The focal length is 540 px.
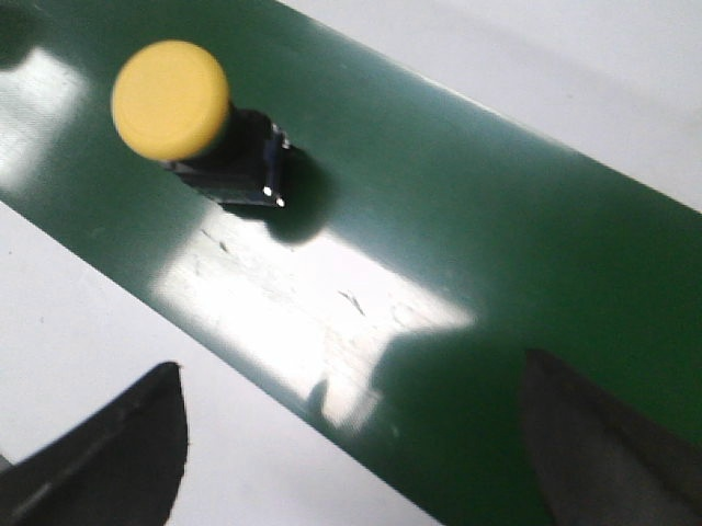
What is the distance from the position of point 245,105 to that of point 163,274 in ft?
0.27

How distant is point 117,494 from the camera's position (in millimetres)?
84

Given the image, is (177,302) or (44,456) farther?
(177,302)

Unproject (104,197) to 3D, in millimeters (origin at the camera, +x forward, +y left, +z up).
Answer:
(249, 111, 24)

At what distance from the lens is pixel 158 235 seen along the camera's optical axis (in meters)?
0.24

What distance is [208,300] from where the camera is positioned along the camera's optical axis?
0.758 feet

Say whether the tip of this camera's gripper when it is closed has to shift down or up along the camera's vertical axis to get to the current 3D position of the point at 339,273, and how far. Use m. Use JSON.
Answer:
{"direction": "up", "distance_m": 0.022}

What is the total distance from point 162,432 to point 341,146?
0.16m

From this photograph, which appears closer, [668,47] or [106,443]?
[106,443]

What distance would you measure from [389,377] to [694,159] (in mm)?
194

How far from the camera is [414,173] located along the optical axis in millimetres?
224

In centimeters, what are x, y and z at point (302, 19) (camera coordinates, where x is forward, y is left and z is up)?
(24.6, 2.0, 10.5)

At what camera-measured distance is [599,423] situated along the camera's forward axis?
0.08 meters

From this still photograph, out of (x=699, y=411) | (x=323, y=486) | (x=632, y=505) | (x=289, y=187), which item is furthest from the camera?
(x=323, y=486)

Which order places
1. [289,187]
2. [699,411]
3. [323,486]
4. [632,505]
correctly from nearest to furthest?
[632,505]
[699,411]
[289,187]
[323,486]

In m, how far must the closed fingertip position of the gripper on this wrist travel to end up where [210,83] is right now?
0.10

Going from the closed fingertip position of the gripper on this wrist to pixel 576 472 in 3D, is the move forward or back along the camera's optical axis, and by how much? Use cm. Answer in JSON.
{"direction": "back", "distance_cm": 2.6}

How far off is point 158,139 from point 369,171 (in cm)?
9.7

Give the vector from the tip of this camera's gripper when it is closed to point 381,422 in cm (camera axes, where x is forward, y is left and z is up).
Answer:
(9.4, -1.0, -3.5)

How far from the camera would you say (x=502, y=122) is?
0.22m

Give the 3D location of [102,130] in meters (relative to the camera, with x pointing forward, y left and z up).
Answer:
(0.256, 0.115, 0.056)

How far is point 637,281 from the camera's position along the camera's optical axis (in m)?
0.20

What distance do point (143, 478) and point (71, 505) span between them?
0.075 feet

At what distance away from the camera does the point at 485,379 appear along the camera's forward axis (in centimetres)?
20.6

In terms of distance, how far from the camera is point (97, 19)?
0.27 metres

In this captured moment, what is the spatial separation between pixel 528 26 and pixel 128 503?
30.3 centimetres

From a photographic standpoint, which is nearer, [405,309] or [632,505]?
[632,505]
